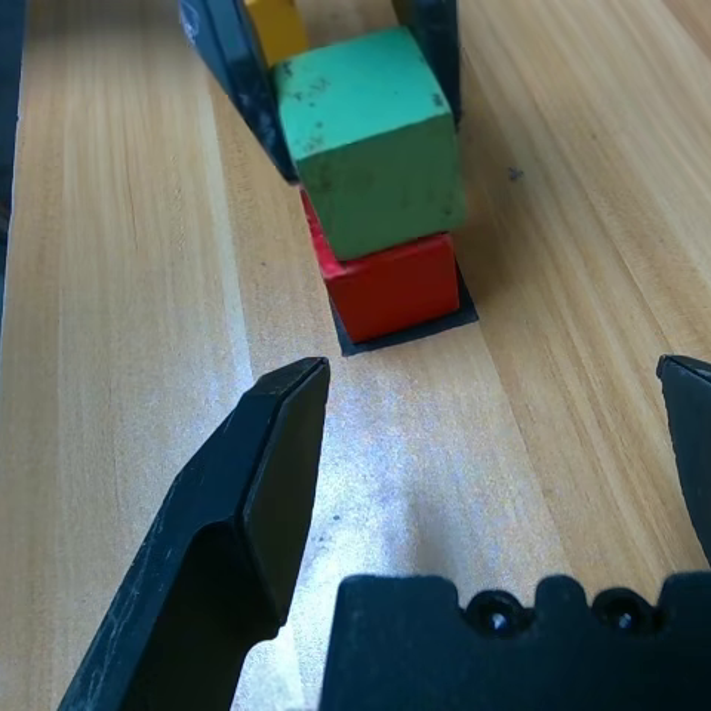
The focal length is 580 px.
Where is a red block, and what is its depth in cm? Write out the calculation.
Pixel: (393, 289)
Edges: (321, 269), (448, 236)
Size in pixels = √((448 - 321)² + (269 - 236)²) = 131 px
True size ≈ 3.9 cm
Distance = focal length × true size / size in pixels = 580 × 3.9 / 131 = 17.3 cm
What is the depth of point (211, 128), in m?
0.259
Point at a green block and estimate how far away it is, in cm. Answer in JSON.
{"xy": [368, 122], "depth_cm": 14.1}
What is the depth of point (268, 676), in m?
0.156
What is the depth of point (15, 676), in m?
0.161
